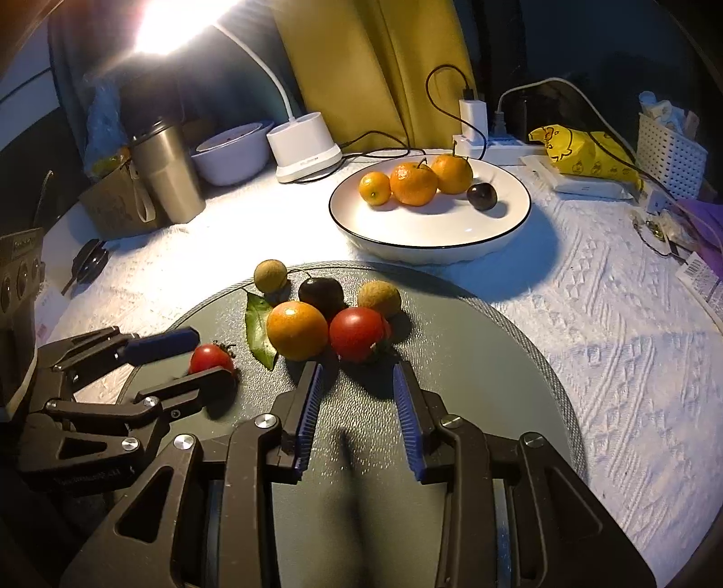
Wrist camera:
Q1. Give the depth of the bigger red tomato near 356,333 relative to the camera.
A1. 13.4 centimetres

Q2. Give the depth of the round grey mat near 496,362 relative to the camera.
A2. 13.4 centimetres

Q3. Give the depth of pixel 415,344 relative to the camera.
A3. 15.4 centimetres

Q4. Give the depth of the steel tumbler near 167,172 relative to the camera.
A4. 29.0 centimetres

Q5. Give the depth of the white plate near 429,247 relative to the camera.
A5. 16.6 centimetres

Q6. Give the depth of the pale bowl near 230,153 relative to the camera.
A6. 34.5 centimetres

